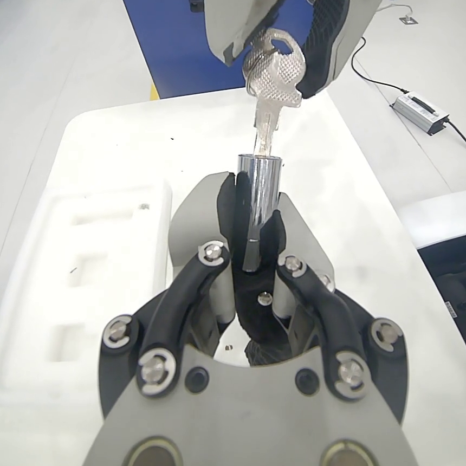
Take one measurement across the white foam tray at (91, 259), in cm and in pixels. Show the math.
Physical size ≈ 28.5 cm
Edges: (49, 403), (115, 190)
Size in pixels = √((115 − 49)² + (403 − 190)²) = 223 px
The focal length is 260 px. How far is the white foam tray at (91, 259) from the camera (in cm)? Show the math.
Distance from the camera = focal length × physical size ÷ size in pixels = 260 × 28.5 ÷ 223 = 33.2 cm
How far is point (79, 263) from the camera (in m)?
0.352
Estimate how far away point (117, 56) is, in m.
1.881
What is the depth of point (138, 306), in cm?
31.4
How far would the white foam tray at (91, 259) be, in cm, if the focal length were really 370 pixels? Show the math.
Distance from the camera = focal length × physical size ÷ size in pixels = 370 × 28.5 ÷ 223 = 47.3 cm
